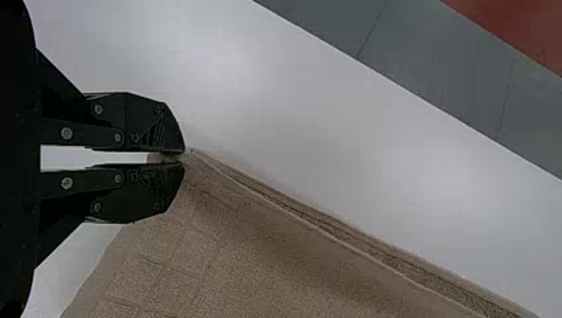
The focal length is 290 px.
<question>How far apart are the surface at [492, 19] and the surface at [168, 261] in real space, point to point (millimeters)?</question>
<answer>About 2313 mm</answer>
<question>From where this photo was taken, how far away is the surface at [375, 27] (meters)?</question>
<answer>About 1.518 m</answer>
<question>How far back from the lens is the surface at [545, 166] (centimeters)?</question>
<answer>About 147.5 cm</answer>
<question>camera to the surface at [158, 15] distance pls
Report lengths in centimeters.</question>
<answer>About 29.4 cm</answer>
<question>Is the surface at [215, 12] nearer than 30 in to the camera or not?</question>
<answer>Yes</answer>
